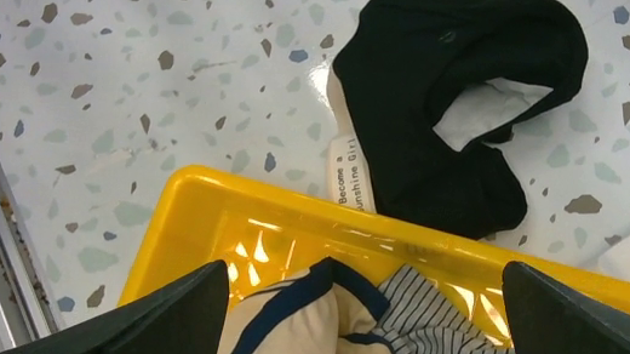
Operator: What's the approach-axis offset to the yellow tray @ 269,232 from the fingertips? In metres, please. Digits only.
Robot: 0.135
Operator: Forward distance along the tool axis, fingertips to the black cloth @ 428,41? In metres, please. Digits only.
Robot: 0.207
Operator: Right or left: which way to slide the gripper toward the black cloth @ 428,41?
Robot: right
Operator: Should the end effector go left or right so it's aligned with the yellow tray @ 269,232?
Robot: left
